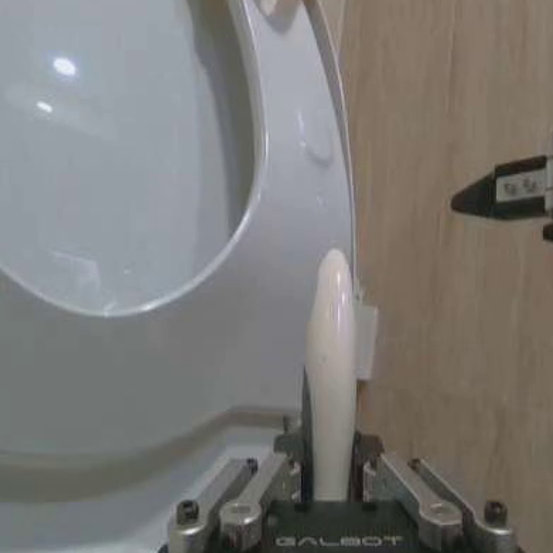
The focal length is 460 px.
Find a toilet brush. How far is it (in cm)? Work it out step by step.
Pixel: (330, 369)
Edge pixels: (306, 376), (355, 375)
Size in pixels = sqrt((355 - 306)**2 + (376 - 375)**2) = 49 px
Physical size ~ 1.8 cm
Depth = focal length * physical size / size in pixels = 460 * 1.8 / 49 = 16.9 cm
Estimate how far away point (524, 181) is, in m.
0.222
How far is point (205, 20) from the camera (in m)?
0.364
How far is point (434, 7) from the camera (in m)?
0.750
